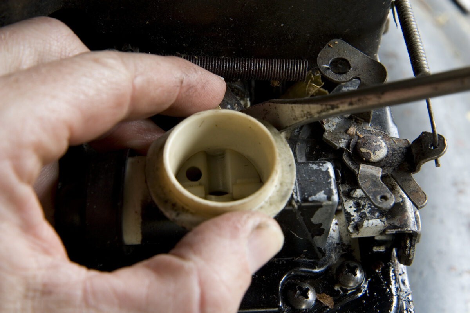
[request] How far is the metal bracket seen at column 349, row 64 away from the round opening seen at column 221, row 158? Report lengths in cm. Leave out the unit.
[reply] 6.2
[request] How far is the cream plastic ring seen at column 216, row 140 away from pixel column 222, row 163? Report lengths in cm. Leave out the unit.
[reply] 0.9
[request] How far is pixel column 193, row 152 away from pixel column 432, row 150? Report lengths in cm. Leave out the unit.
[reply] 8.0
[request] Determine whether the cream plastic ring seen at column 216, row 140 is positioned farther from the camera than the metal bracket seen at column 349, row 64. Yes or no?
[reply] No
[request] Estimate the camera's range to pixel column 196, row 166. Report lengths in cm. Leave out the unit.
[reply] 18.9
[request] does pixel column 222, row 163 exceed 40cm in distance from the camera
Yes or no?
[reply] No
